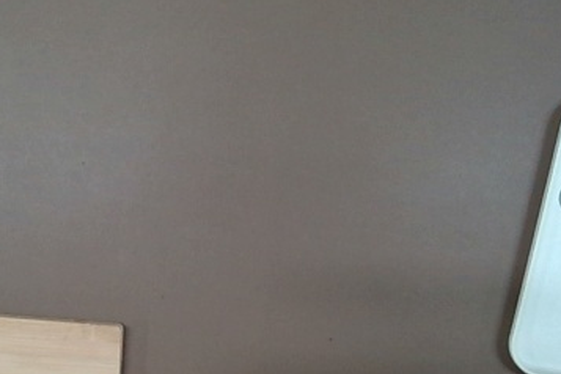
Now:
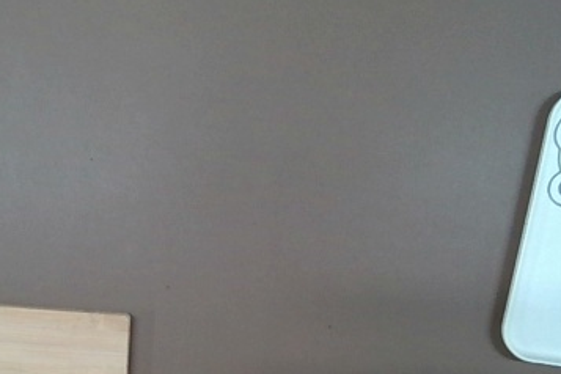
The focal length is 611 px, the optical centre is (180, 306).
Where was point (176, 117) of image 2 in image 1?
[172, 119]
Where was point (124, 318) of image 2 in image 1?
[117, 328]
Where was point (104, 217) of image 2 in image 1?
[96, 224]
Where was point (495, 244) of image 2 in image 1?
[503, 254]
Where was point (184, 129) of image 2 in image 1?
[180, 132]
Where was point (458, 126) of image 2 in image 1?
[466, 131]
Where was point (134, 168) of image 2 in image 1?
[127, 173]
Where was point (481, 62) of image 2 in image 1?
[492, 64]
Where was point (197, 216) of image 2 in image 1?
[193, 223]
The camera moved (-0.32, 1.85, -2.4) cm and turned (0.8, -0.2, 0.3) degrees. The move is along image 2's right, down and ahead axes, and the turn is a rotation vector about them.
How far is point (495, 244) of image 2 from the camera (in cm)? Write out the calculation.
In image 1: (503, 254)
Lens distortion: small
With the camera's turn undone = (503, 254) rotated by (-0.8, 0.2, -0.3) degrees = (505, 261)
Disparity in y = 261 - 244 = 17 px
Pixels from centre = 261 - 306 = -45 px
Depth = (focal length * move down - pixels from centre * move ahead) / disparity = (611 * 1.85 - (-45) * (-2.4)) / 17 = (1130.35 - 108) / 17 = 1022.35 / 17 = 60.1 cm
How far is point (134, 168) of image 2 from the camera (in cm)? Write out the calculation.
In image 1: (127, 173)
Lens distortion: small
With the camera's turn undone = (127, 173) rotated by (-0.8, 0.2, -0.3) degrees = (129, 182)
Disparity in y = 182 - 168 = 14 px
Pixels from centre = 182 - 306 = -124 px
Depth = (focal length * move down - pixels from centre * move ahead) / disparity = (611 * 1.85 - (-124) * (-2.4)) / 14 = (1130.35 - 297.6) / 14 = 832.75 / 14 = 59.5 cm
